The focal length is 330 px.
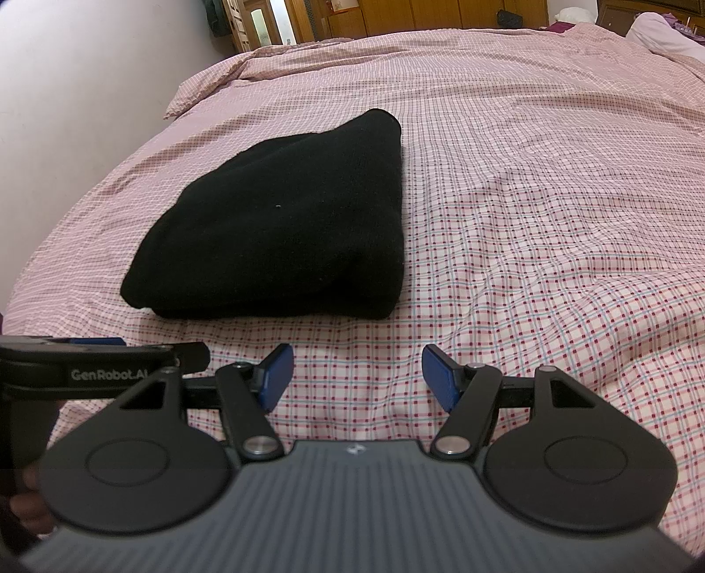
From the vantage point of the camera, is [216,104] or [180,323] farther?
[216,104]

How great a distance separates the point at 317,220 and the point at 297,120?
40.1cm

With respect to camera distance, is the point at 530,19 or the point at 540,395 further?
the point at 530,19

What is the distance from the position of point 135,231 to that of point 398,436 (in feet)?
1.273

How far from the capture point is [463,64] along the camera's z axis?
61.1 cm

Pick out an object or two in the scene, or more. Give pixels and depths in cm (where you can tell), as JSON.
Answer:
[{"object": "pale wall", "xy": [87, 66]}, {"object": "bedspread", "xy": [549, 220], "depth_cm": 20.8}]

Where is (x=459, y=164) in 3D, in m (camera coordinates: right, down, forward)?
(0.094, -0.103, 0.283)

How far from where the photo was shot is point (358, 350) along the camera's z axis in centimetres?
17.3

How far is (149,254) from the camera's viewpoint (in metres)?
0.197

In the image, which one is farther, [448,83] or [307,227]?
[448,83]

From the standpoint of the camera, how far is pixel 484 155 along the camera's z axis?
298 millimetres

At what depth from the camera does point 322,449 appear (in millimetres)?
56

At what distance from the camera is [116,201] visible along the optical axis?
0.474 m

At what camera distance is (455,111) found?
385 mm

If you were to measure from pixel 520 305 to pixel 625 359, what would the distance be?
0.222 ft

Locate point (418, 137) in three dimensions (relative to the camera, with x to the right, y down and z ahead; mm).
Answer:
(68, -156, 344)

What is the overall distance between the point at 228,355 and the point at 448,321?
0.434 feet

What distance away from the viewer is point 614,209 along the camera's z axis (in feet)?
0.659
